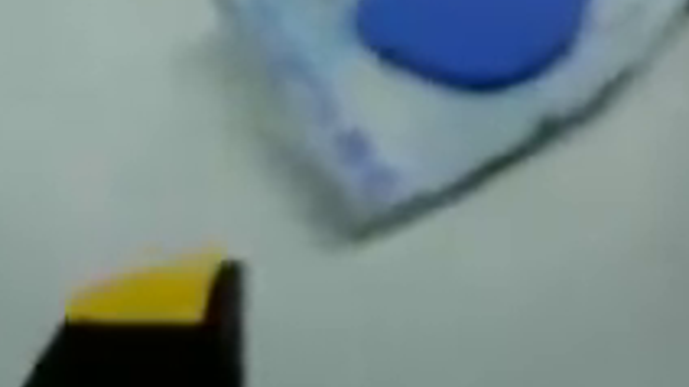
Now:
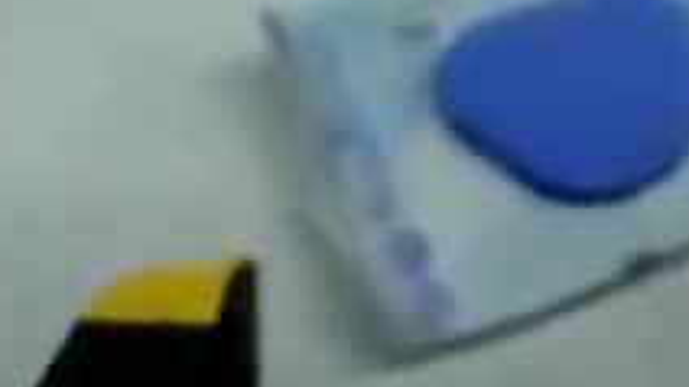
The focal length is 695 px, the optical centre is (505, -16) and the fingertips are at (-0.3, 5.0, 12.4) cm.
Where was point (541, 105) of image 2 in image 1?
[446, 23]
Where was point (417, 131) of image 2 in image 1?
[347, 57]
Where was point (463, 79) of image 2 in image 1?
[378, 13]
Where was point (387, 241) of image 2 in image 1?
[334, 140]
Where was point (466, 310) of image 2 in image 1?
[407, 183]
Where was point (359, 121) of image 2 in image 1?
[298, 56]
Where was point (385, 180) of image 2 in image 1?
[326, 96]
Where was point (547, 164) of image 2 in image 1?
[457, 64]
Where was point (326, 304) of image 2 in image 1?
[292, 201]
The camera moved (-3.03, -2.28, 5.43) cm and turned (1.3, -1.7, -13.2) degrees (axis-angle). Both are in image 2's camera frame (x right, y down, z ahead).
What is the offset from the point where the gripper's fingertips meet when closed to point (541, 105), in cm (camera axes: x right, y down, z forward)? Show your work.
In image 1: (446, 23)
Lens distortion: small
Without the rotation = (446, 23) rotated by (-1.3, 1.7, 13.2) degrees = (457, 26)
Parallax in x = 457 - 541 = -84 px
Pixels from centre = 457 - 505 = -48 px
Depth = (focal length × move right - pixels from centre × move ahead) / parallax = (695 × (-3.03) - (-48) × 5.43) / (-84) = (-2105.85 - (-260.64)) / (-84) = -1845.21 / (-84) = 22.0 cm
Right of the camera = (x - centre x) × depth / focal length = (541 - 505) × 22.0 / 695 = 1.1 cm
Down from the camera = (y - centre y) × depth / focal length = (105 - (-16)) × 22.0 / 695 = 3.8 cm
Offset = (right, down, depth) - fingertips = (1.1, 3.8, 22.0) - (-0.3, 5.0, 12.4) = (1.4, -1.2, 9.6) cm
If I closed now, would that point be between the fingertips? no
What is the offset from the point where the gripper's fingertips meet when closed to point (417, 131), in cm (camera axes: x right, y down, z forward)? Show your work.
In image 1: (347, 57)
Lens distortion: small
Without the rotation = (347, 57) rotated by (-1.3, 1.7, 13.2) degrees = (354, 37)
Parallax in y = 37 - 131 = -94 px
Pixels from centre = 37 - (-16) = 53 px
Depth = (focal length × move down - pixels from centre × move ahead) / parallax = (695 × (-2.28) - 53 × 5.43) / (-94) = (-1584.6 - 287.79) / (-94) = -1872.39 / (-94) = 19.9 cm
Right of the camera = (x - centre x) × depth / focal length = (417 - 505) × 19.9 / 695 = -2.5 cm
Down from the camera = (y - centre y) × depth / focal length = (131 - (-16)) × 19.9 / 695 = 4.2 cm
Offset = (right, down, depth) - fingertips = (-2.5, 4.2, 19.9) - (-0.3, 5.0, 12.4) = (-2.2, -0.8, 7.5) cm
If I closed now, would that point be between the fingertips? no
